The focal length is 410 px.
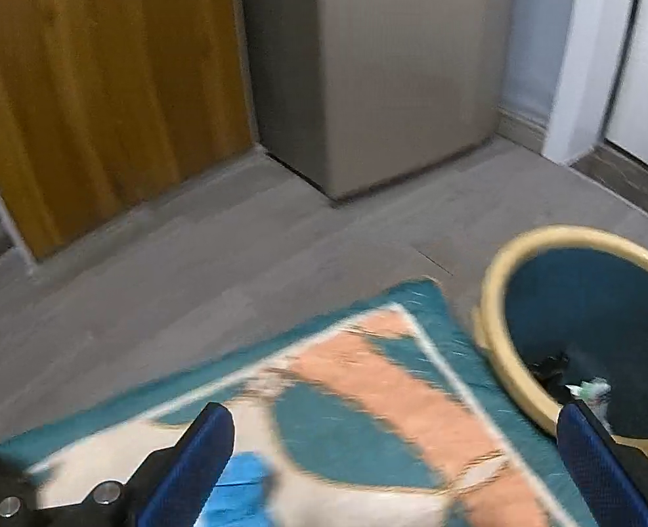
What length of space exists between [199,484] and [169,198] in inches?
35.34

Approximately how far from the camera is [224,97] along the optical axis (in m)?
0.835

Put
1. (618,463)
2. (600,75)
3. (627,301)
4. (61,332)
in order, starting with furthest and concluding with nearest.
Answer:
(600,75)
(61,332)
(627,301)
(618,463)

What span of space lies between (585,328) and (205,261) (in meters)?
0.687

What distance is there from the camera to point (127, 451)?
0.922 feet

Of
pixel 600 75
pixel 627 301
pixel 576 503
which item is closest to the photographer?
pixel 576 503

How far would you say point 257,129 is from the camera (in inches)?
37.91

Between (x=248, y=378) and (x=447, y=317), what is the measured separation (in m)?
0.181

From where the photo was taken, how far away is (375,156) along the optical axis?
85.1cm

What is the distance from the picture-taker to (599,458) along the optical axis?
6.9 cm

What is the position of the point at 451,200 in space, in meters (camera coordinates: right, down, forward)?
(0.286, -0.148, 0.882)

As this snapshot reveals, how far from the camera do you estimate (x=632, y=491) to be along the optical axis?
53 mm

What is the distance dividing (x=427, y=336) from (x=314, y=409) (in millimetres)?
112

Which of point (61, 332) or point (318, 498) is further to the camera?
point (61, 332)

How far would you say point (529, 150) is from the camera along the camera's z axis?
1.052 m

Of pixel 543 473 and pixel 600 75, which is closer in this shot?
pixel 543 473

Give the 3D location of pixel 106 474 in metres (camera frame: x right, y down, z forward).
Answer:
(-0.189, 0.164, 0.267)

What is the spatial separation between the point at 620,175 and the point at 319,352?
1140 mm

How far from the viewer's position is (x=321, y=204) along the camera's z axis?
90.1 centimetres

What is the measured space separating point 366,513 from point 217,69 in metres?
0.844

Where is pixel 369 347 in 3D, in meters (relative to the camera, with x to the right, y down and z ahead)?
(0.037, 0.069, 0.329)

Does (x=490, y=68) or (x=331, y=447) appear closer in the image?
(x=331, y=447)

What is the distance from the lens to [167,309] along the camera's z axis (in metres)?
0.719
